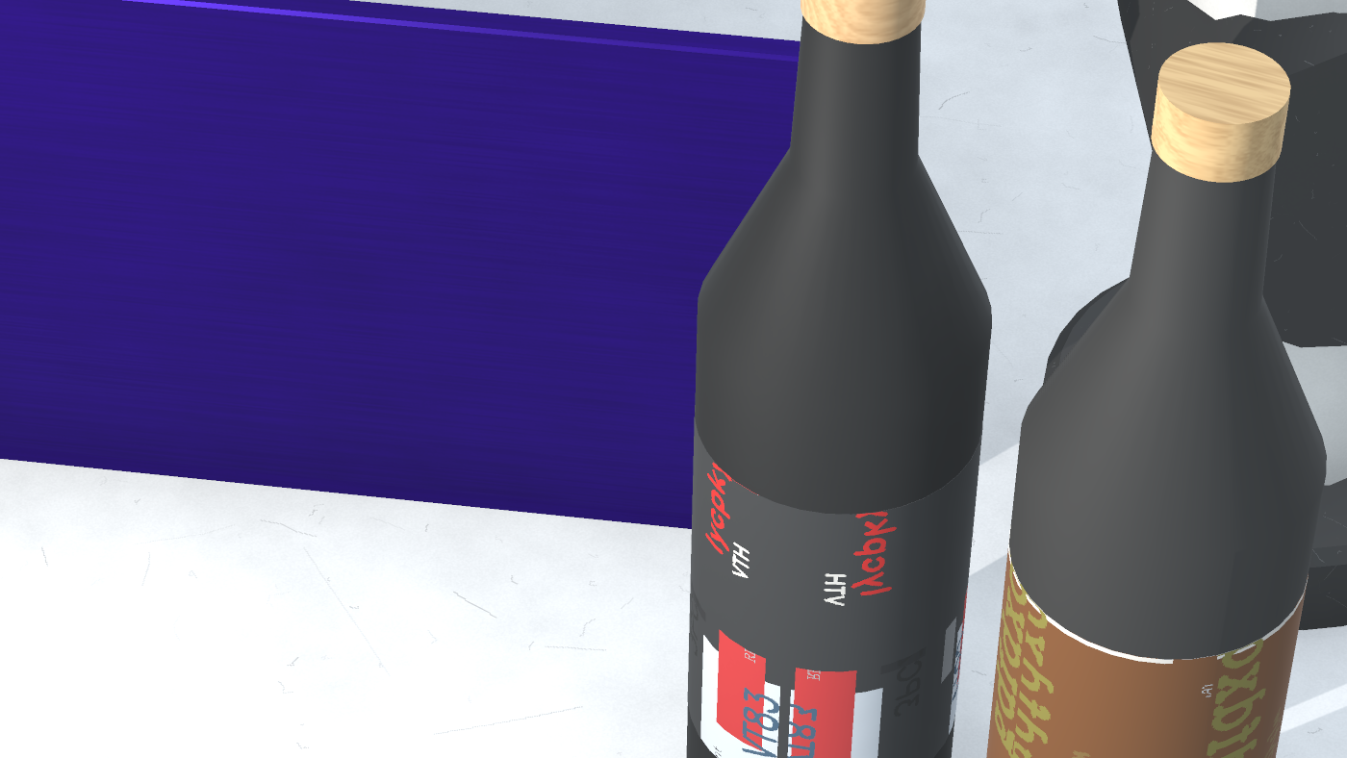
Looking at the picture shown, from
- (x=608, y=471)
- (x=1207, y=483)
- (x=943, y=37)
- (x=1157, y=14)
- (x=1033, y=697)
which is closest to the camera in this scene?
(x=1207, y=483)

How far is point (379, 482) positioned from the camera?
1193 mm

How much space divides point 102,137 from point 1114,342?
32.3cm

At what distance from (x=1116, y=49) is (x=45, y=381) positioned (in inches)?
16.54

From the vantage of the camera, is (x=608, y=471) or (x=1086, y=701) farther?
(x=608, y=471)

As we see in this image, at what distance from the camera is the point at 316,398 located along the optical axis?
1.166m

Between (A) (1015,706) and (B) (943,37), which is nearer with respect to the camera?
(A) (1015,706)

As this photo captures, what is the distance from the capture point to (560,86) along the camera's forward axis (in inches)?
41.39

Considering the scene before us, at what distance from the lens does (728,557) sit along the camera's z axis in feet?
3.328

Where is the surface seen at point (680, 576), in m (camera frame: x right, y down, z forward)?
(0.002, 0.061, 1.178)

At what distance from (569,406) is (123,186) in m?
0.150

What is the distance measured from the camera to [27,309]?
1.152 meters

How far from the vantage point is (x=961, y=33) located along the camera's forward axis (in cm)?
138.1

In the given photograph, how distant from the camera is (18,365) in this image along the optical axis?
46.17 inches

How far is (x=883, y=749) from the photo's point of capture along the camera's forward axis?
105.1 cm

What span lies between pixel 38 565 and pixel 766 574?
27.8cm

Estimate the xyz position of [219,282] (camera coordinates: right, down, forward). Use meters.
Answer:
(-0.134, -0.028, 1.132)

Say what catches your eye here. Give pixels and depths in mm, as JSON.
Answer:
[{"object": "bottle", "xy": [1169, 467], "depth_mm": 918}]
